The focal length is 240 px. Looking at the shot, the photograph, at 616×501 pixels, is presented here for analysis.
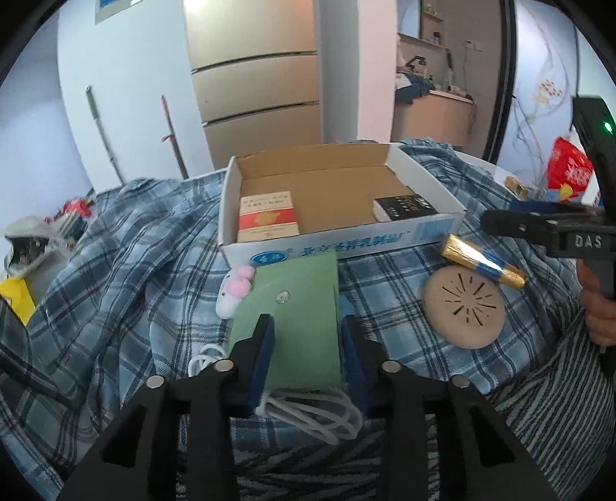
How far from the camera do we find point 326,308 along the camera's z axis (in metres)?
0.14

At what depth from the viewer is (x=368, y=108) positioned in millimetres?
1061

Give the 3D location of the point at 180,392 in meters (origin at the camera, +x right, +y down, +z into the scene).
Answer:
(-0.043, 0.044, 0.062)

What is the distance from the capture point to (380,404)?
0.203ft

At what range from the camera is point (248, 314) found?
0.15 m

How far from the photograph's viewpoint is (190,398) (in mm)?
60

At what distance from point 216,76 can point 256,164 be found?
746 mm

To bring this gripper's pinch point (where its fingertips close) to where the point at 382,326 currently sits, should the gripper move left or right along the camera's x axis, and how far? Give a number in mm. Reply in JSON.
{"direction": "right", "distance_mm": 57}

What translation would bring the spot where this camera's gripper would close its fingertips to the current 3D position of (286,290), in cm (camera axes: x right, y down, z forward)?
(-1.4, -1.5, 2.2)

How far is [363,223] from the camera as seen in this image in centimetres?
25.2

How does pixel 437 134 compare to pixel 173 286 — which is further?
pixel 437 134

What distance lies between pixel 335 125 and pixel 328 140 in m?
0.17

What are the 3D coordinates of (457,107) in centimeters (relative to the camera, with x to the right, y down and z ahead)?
(104.2, -106.2, 114.9)

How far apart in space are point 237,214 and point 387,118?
4.201 ft

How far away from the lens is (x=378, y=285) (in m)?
0.20

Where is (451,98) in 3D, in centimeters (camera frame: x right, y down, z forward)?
(96.3, -108.1, 108.6)

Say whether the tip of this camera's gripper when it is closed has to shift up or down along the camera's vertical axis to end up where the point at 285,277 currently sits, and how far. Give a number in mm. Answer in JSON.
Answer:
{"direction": "up", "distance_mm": 23}

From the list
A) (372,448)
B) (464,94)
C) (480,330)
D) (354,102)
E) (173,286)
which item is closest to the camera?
(372,448)

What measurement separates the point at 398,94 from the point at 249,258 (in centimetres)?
140.6

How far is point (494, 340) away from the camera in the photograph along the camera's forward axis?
0.15 m

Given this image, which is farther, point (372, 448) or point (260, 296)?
point (260, 296)

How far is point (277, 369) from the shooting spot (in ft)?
0.36

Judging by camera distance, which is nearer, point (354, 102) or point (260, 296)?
point (260, 296)

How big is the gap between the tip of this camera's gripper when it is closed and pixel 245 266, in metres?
0.08

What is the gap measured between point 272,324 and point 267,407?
5.0 centimetres

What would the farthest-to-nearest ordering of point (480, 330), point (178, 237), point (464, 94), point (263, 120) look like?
point (464, 94) > point (263, 120) > point (178, 237) > point (480, 330)

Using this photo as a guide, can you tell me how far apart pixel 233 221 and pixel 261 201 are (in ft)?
0.12
